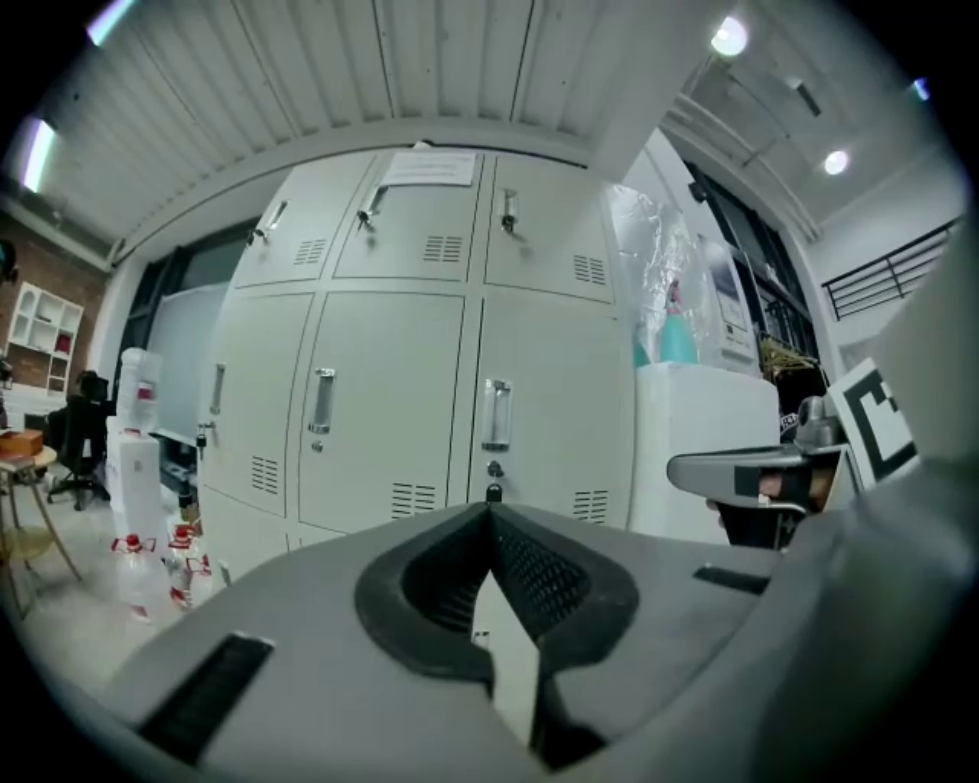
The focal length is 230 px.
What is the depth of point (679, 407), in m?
0.337
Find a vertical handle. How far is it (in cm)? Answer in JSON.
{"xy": [497, 412], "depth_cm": 34.9}
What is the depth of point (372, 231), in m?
0.378
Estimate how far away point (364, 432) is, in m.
0.328
